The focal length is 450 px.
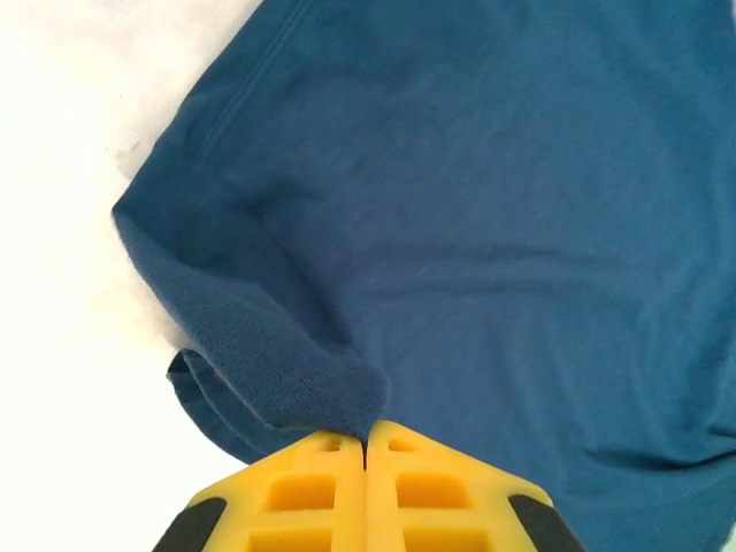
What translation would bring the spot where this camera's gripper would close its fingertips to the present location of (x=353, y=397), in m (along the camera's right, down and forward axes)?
(-0.003, -0.008, 0.009)

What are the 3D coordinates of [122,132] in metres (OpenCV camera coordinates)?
(-0.104, -0.063, 0.194)

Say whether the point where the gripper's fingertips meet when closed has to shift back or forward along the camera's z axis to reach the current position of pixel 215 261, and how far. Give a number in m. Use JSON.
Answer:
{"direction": "forward", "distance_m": 0.126}

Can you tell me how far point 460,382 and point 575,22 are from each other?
241 millimetres

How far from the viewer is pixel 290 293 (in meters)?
0.236

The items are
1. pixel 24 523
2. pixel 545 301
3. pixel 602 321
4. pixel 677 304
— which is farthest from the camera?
pixel 677 304

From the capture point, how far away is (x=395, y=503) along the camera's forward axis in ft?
0.205

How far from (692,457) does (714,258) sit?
0.556ft

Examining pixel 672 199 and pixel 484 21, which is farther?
pixel 672 199

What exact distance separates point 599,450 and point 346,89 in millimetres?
316

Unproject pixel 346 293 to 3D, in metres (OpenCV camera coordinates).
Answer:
(-0.008, 0.009, 0.248)

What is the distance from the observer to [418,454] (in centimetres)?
7.5

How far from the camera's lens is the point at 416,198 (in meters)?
0.258

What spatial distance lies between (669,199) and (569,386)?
6.60 inches

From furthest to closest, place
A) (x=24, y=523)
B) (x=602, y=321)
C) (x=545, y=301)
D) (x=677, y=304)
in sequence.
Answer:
(x=677, y=304), (x=602, y=321), (x=545, y=301), (x=24, y=523)

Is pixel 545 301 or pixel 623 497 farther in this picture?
pixel 623 497

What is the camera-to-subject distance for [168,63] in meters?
0.198

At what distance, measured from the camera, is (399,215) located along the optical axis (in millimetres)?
255

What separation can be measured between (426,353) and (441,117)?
13.8cm

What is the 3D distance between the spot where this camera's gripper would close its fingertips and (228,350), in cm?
4.9

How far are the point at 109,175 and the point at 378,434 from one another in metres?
0.174

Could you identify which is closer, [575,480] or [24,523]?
[24,523]

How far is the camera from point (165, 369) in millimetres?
211

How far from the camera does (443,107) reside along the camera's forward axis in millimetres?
255

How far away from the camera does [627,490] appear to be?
0.353 meters

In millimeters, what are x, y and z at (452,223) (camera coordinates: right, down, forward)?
(54, -32, 269)

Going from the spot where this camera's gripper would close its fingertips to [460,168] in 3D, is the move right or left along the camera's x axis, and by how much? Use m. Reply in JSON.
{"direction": "right", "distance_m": 0.058}
